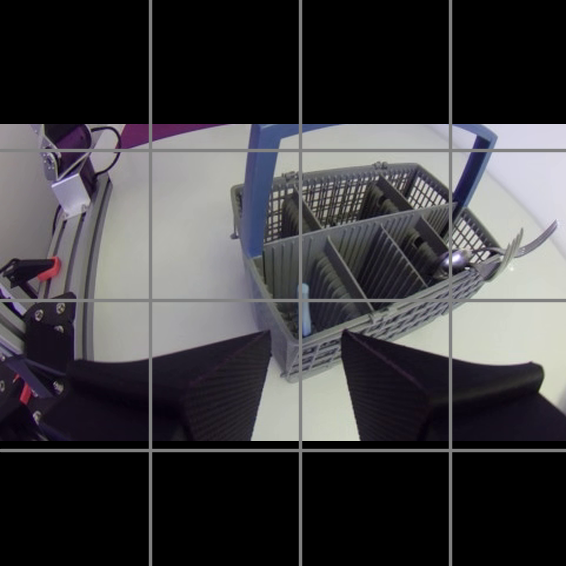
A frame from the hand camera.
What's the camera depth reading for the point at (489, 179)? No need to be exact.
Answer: Roughly 501 millimetres.
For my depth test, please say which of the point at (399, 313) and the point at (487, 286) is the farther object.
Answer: The point at (487, 286) is the farther one.
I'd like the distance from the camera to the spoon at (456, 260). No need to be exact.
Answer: 176 millimetres or so.
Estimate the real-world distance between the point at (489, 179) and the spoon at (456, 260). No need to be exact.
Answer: They're about 567 millimetres apart.
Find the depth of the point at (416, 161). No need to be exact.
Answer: It's roughly 502 millimetres from the lens.
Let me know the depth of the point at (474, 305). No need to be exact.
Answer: About 293 millimetres from the camera.
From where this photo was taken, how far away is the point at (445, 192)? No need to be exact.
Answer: Somewhere near 239 millimetres.
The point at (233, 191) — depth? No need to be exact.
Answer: The point at (233, 191) sits about 222 millimetres away.
